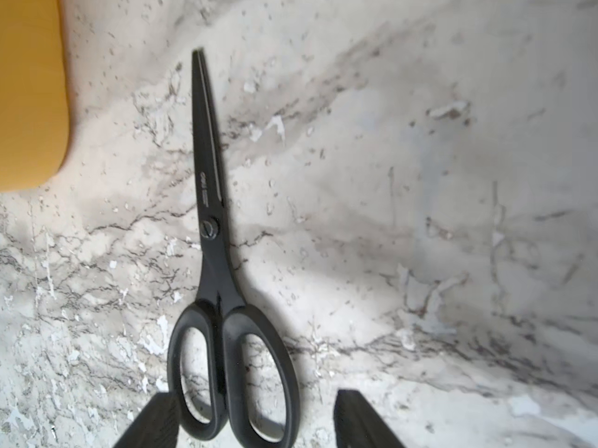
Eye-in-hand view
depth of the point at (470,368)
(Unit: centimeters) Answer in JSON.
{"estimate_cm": 11.9}

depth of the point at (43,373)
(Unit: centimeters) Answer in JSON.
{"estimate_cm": 20.7}

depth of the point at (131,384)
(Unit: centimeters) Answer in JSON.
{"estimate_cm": 17.6}

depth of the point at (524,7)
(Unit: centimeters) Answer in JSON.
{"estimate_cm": 10.5}

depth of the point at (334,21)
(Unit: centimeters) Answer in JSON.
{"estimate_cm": 12.1}

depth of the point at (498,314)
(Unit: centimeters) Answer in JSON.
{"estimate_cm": 11.5}

